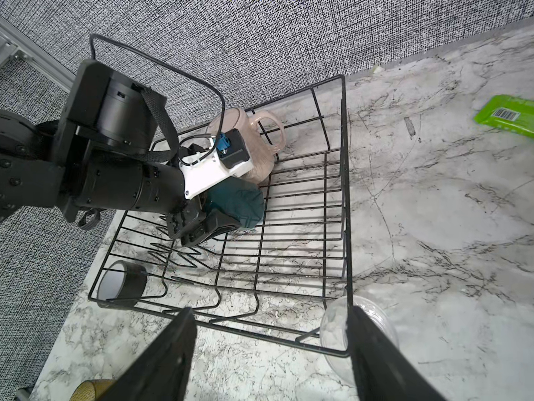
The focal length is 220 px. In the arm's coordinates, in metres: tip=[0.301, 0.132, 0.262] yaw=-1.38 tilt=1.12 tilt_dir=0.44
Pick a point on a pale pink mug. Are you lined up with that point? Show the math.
Pale pink mug: pixel (263, 163)
Going straight down, the gripper lands at: (362, 346)
Error right in the picture ≈ -0.109 m
Error up in the picture ≈ 0.265 m
Picture right, in the arm's axes = (cos(yaw), sin(yaw)) = (cos(-1.38), sin(-1.38)) = (0.190, -0.982)
Picture up, in the arm's axes = (-sin(yaw), cos(yaw)) = (0.982, 0.190)
Move = error right × picture right + error up × picture up = -0.109 × (0.190, -0.982) + 0.265 × (0.982, 0.190) = (0.240, 0.157) m
Goal = tip + move = (0.301, 0.132) + (0.240, 0.157) = (0.541, 0.289) m
Length of the move = √(0.240² + 0.157²) = 0.287 m
Lined up (within 0.02 m)? 0.287 ≥ 0.02, so no
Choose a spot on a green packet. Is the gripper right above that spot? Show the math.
Green packet: pixel (522, 116)
Going straight down, the gripper lands at: (362, 346)
Error right in the picture ≈ 0.255 m
Error up in the picture ≈ 0.236 m
Picture right, in the arm's axes = (cos(yaw), sin(yaw)) = (cos(-1.38), sin(-1.38)) = (0.190, -0.982)
Picture up, in the arm's axes = (-sin(yaw), cos(yaw)) = (0.982, 0.190)
Move = error right × picture right + error up × picture up = 0.255 × (0.190, -0.982) + 0.236 × (0.982, 0.190) = (0.280, -0.206) m
Goal = tip + move = (0.301, 0.132) + (0.280, -0.206) = (0.581, -0.074) m
Length of the move = √(0.280² + (-0.206)²) = 0.348 m
Lined up (within 0.02 m)? 0.348 ≥ 0.02, so no
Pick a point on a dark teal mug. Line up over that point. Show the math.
Dark teal mug: pixel (235, 204)
Going straight down, the gripper lands at: (362, 346)
Error right in the picture ≈ -0.122 m
Error up in the picture ≈ 0.157 m
Picture right, in the arm's axes = (cos(yaw), sin(yaw)) = (cos(-1.38), sin(-1.38)) = (0.190, -0.982)
Picture up, in the arm's axes = (-sin(yaw), cos(yaw)) = (0.982, 0.190)
Move = error right × picture right + error up × picture up = -0.122 × (0.190, -0.982) + 0.157 × (0.982, 0.190) = (0.131, 0.150) m
Goal = tip + move = (0.301, 0.132) + (0.131, 0.150) = (0.432, 0.282) m
Length of the move = √(0.131² + 0.150²) = 0.199 m
Lined up already (within 0.02 m)? 0.199 ≥ 0.02, so no
